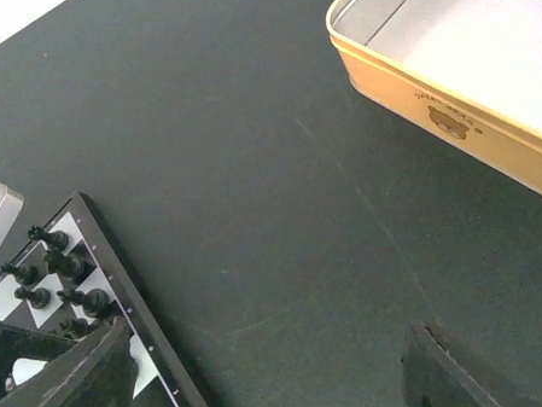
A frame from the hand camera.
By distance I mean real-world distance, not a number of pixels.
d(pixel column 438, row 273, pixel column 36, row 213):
334 millimetres.
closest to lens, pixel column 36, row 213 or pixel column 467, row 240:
Pixel column 467, row 240.
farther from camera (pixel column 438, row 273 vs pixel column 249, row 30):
Pixel column 249, row 30.
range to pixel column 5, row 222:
191 millimetres.
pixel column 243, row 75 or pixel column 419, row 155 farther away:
Pixel column 243, row 75.
